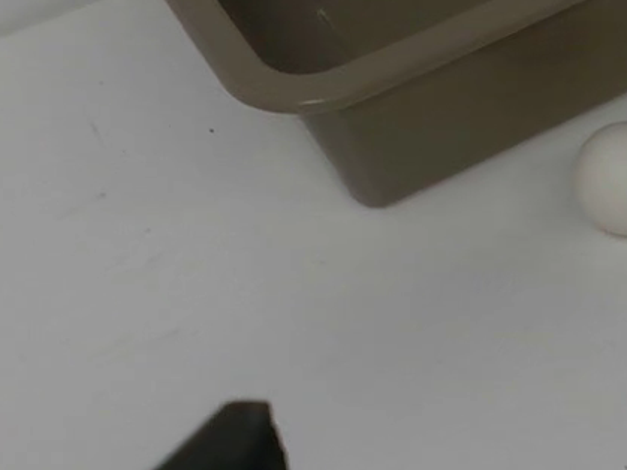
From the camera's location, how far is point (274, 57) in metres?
0.570

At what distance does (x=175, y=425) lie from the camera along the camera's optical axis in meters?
0.455

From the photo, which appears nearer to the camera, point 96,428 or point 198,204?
point 96,428

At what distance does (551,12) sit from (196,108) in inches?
7.31

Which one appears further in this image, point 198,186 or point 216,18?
point 198,186

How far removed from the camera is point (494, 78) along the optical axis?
45.0cm

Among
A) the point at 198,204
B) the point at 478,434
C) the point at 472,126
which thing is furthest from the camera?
the point at 198,204

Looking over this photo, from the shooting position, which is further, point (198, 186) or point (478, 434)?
point (198, 186)

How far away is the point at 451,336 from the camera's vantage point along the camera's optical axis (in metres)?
0.456

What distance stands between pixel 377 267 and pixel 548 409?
87 millimetres

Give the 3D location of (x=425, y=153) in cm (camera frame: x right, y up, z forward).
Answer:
(3.9, 2.8, 47.1)

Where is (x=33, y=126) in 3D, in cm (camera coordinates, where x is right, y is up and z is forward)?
(-11.0, 4.4, 57.0)

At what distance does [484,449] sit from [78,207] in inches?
7.65

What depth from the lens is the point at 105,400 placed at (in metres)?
0.469

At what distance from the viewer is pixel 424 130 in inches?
18.09

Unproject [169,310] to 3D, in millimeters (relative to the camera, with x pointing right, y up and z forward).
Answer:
(-49, -26, 489)

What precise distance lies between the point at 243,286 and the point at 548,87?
5.08 inches

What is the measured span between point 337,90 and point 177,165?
139mm

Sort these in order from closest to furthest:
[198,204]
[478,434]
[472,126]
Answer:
[478,434] → [472,126] → [198,204]

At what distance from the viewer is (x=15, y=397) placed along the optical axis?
477 mm

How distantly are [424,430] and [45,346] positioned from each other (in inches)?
5.46

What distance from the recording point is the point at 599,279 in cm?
45.9

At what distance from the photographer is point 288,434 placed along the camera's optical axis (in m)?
0.444
